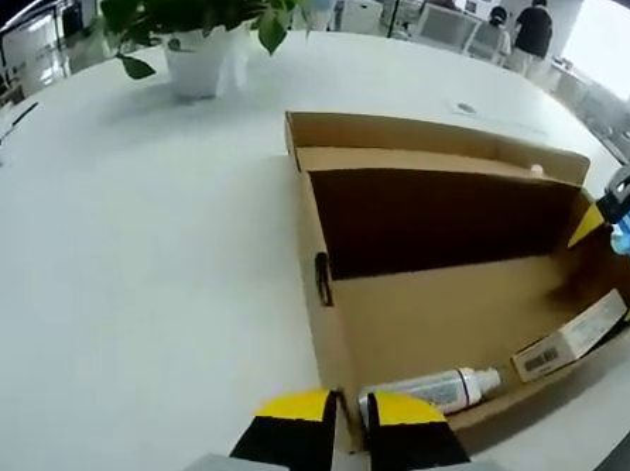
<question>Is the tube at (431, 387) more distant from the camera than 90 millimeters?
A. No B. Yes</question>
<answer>B</answer>
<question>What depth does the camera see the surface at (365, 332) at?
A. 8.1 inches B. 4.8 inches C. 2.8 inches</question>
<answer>A</answer>
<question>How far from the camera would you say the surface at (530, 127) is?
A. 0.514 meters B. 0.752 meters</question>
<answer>A</answer>
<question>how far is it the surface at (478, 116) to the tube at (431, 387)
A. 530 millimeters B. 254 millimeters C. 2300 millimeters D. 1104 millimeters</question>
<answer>A</answer>
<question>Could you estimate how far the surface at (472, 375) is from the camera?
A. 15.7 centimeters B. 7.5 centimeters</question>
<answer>A</answer>
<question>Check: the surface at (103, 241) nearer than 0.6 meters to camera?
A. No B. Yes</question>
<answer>B</answer>
